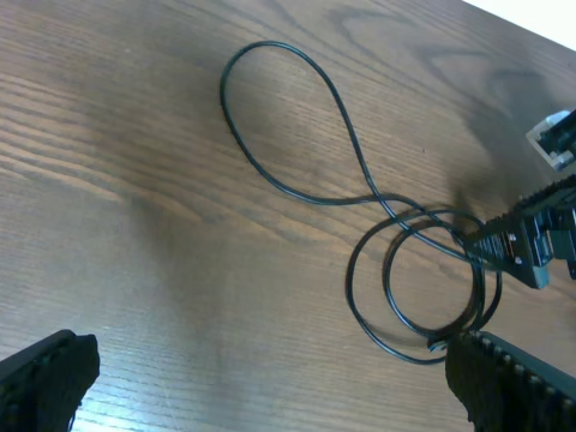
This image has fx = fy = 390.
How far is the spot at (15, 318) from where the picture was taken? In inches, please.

10.6 inches

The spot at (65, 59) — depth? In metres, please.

0.320 metres

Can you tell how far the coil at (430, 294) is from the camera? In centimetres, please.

38.8 centimetres

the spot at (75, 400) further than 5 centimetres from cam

yes

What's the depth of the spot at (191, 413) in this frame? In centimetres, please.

29.6 centimetres

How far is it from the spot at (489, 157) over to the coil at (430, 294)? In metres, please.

0.182 metres

